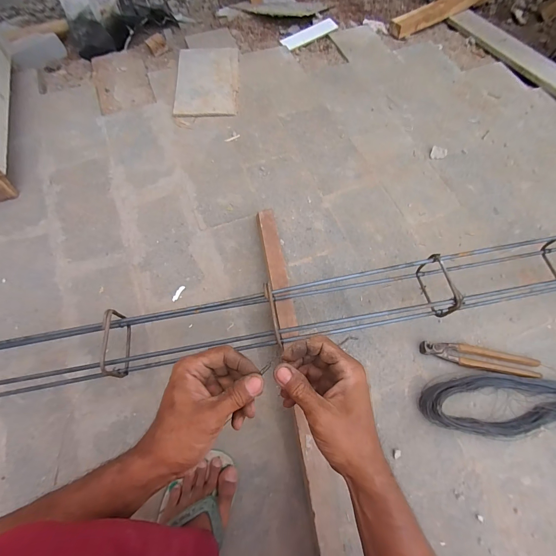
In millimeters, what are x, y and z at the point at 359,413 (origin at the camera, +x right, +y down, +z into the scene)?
(78, 129, 283)

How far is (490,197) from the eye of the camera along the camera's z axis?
2.354 ft

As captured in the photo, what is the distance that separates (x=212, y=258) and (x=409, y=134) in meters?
0.62

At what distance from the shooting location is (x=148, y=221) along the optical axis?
0.68 meters

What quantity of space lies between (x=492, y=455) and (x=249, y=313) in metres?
0.49

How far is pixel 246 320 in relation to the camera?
59.8 centimetres

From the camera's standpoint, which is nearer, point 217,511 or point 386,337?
point 217,511

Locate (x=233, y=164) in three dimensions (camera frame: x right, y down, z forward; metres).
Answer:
(-0.114, -0.287, 0.750)

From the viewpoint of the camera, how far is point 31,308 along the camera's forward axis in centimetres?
58.9

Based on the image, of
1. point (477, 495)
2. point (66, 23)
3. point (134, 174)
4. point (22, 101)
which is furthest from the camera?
point (66, 23)

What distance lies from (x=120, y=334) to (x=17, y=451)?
9.45 inches

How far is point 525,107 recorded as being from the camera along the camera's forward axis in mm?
848

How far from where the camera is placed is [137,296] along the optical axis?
0.61 meters

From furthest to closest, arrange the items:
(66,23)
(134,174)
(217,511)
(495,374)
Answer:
(66,23) > (134,174) > (495,374) > (217,511)

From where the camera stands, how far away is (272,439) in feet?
1.69

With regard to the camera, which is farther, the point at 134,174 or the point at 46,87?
the point at 46,87

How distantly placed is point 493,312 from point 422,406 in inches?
10.01

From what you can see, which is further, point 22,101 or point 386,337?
point 22,101

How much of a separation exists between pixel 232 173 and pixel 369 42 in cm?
67.6

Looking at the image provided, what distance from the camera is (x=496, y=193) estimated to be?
721 mm

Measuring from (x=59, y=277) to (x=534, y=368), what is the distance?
960 mm

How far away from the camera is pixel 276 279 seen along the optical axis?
1.888ft

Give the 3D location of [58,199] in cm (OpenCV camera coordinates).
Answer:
(-51.9, -18.4, 70.0)
